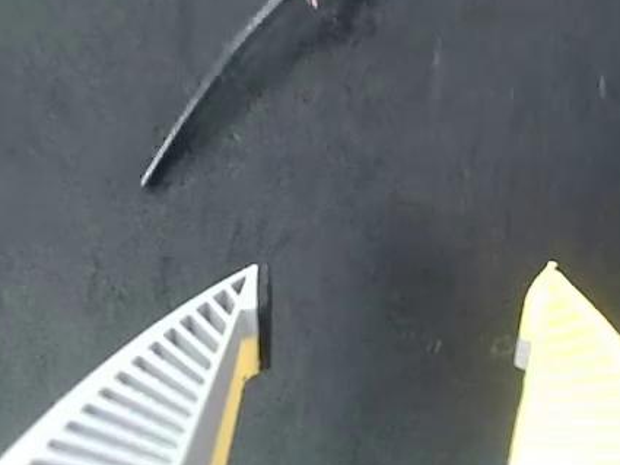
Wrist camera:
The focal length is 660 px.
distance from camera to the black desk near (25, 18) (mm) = 180
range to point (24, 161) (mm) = 176
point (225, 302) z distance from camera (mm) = 119
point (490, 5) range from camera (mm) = 180
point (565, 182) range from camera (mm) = 175
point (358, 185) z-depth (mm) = 175
